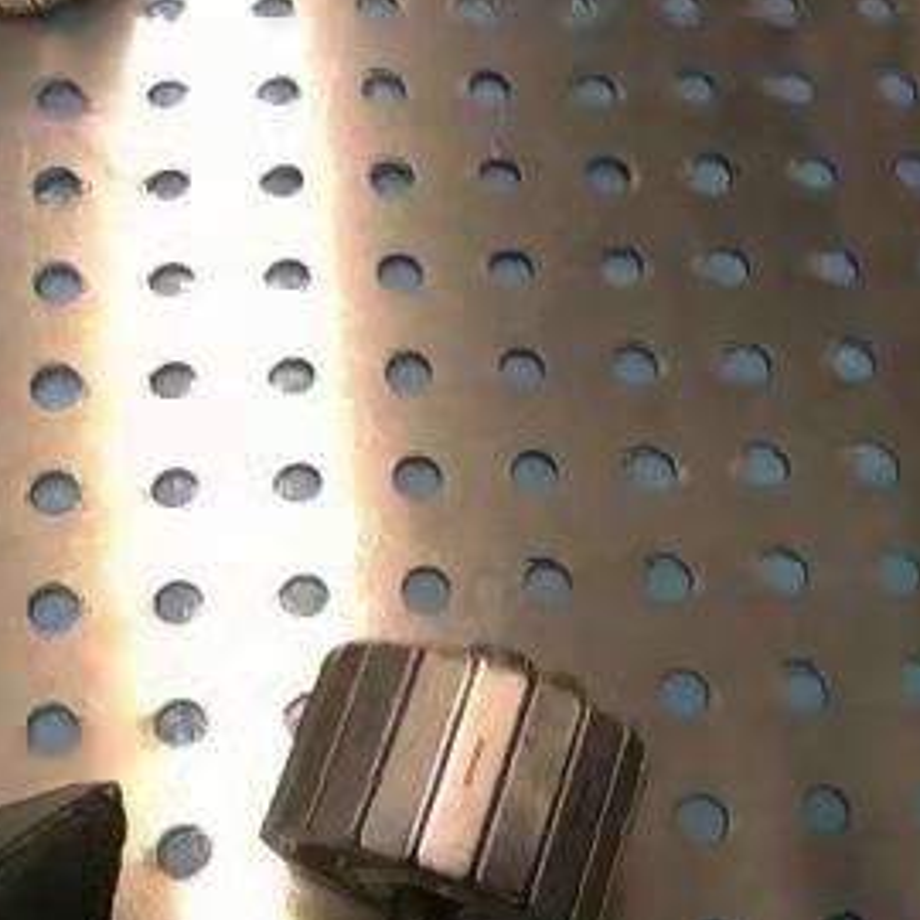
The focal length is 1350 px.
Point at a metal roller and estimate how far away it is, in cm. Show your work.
Position in the image: (458, 778)
Opposite edges: (298, 734), (625, 832)
Apparent span = √((625 − 298)² + (832 − 734)²) = 341 px
Real span ≈ 3.1 cm
Depth = focal length × real span / apparent span = 1350 × 3.1 / 341 = 12.3 cm
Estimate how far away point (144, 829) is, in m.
0.148
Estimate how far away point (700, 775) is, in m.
0.151
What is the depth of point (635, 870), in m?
0.146
